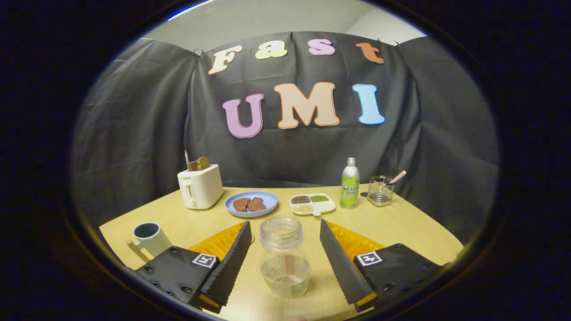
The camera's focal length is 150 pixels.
What's the range from the camera to the point at <287, 199>?
[A] 112.9 centimeters
[B] 57.7 centimeters
B
What's the range from the camera to the point at <324, 273>?
[A] 35.1 centimeters
[B] 10.1 centimeters
[C] 18.8 centimeters
C
What's the range from the camera to the point at <300, 170>?
[A] 86.8 centimeters
[B] 123.7 centimeters
[C] 176.3 centimeters
[D] 60.9 centimeters
A
What's the range from the camera to the point at <254, 138>?
[A] 179.7 centimeters
[B] 86.2 centimeters
[C] 41.4 centimeters
[D] 19.9 centimeters
B
What's the range from the camera to the point at <239, 92>?
[A] 80.6 centimeters
[B] 35.5 centimeters
[C] 23.5 centimeters
[D] 53.5 centimeters
A
